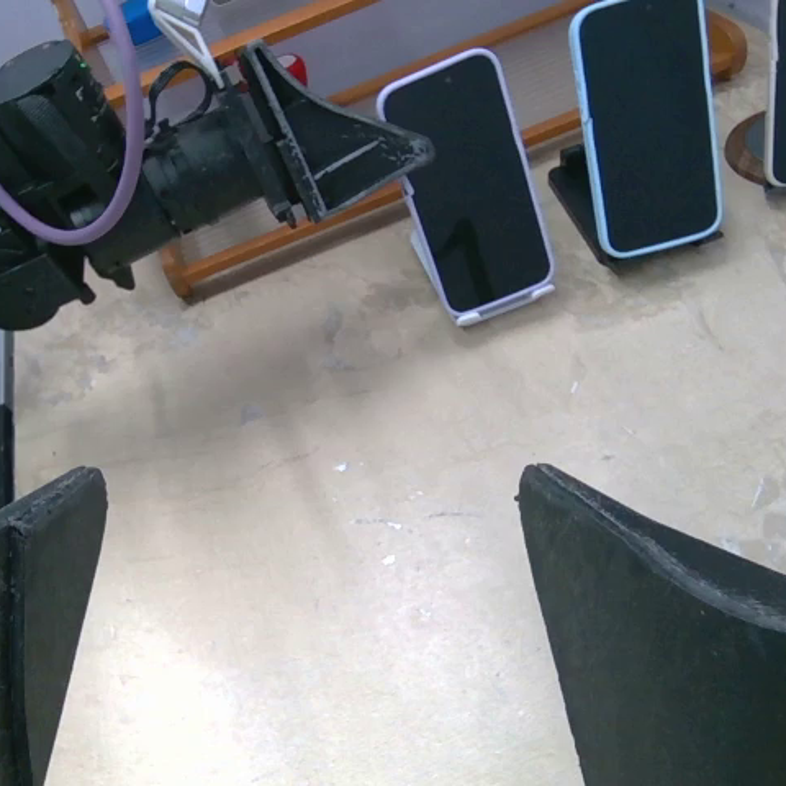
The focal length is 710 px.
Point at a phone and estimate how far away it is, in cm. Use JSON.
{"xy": [641, 58], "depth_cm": 41.4}
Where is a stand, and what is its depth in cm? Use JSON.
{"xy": [569, 179], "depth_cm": 54.0}
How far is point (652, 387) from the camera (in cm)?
42.1
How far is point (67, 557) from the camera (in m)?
0.127
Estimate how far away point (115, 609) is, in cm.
42.9
